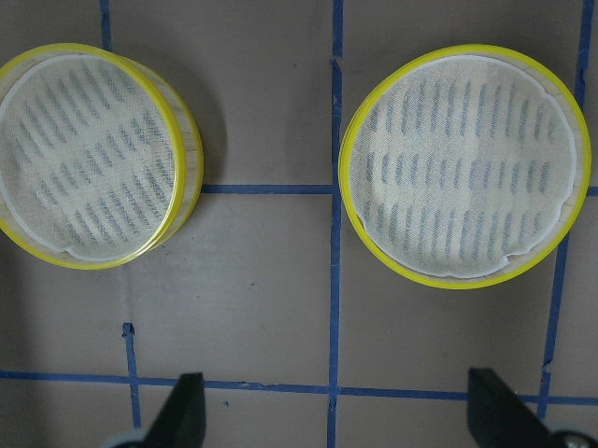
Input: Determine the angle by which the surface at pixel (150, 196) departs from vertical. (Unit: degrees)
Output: 89
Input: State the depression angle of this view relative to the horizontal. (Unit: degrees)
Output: 77
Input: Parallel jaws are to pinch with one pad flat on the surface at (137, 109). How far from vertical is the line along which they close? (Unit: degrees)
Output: 3
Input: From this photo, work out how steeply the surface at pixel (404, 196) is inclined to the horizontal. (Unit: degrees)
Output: 2
